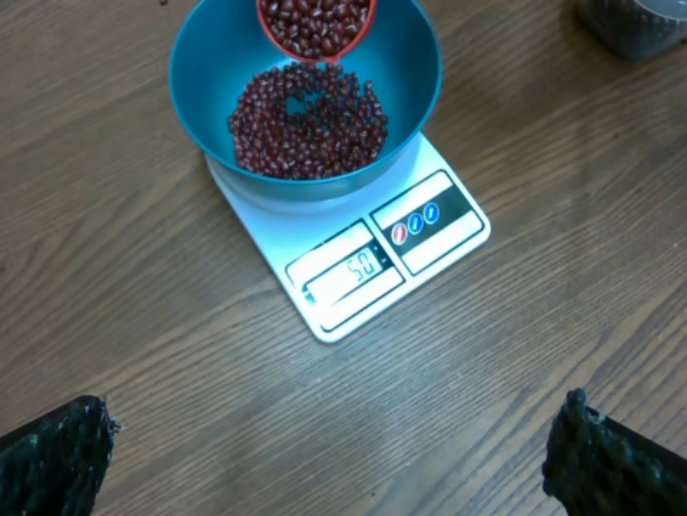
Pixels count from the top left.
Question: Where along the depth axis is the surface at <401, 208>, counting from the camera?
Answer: 340 mm.

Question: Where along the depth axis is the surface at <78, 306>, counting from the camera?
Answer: 338 mm.

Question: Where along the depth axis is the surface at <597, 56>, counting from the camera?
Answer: 408 mm.

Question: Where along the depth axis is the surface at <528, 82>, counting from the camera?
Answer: 400 mm.

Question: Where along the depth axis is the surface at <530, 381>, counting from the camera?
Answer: 322 mm.

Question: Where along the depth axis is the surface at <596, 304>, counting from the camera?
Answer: 339 mm.

